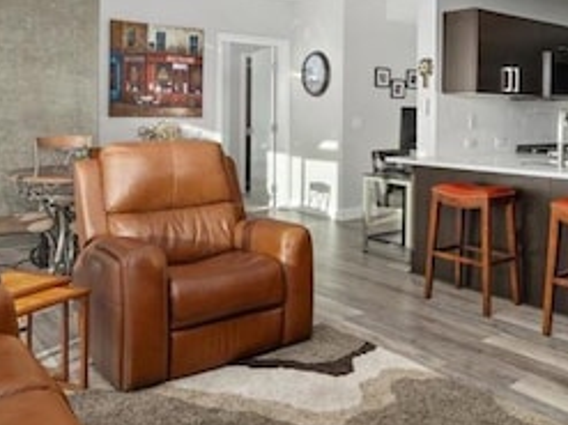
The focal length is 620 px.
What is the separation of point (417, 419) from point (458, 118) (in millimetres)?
3108

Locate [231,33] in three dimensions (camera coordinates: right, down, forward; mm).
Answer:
(-583, -2116, 7188)

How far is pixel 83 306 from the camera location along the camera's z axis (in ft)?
9.56

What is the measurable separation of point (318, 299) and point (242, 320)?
116 cm

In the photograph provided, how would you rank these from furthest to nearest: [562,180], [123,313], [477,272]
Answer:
[477,272] > [562,180] > [123,313]

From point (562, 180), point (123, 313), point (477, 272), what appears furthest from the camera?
point (477, 272)

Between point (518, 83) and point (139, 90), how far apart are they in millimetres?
3850

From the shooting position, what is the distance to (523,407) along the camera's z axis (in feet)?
8.40

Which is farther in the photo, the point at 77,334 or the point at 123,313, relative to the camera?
the point at 77,334

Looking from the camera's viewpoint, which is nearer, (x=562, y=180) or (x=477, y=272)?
(x=562, y=180)

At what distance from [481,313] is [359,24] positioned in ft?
14.2

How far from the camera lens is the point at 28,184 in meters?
4.80

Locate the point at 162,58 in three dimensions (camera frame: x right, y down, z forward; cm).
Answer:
(-125, -167, 671)

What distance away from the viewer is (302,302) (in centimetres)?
324

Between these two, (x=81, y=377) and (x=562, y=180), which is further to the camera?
(x=562, y=180)

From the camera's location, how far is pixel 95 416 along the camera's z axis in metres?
2.67

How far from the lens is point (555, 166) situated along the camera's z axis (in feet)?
12.2

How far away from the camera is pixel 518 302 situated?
3.90 metres

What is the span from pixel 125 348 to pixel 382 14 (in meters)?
5.61

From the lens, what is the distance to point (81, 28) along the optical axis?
610 cm

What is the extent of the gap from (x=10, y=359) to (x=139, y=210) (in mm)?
1344

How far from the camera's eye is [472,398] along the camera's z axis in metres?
2.63

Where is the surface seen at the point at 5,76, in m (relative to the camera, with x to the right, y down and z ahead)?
(-2.38, -1.24, 5.81)
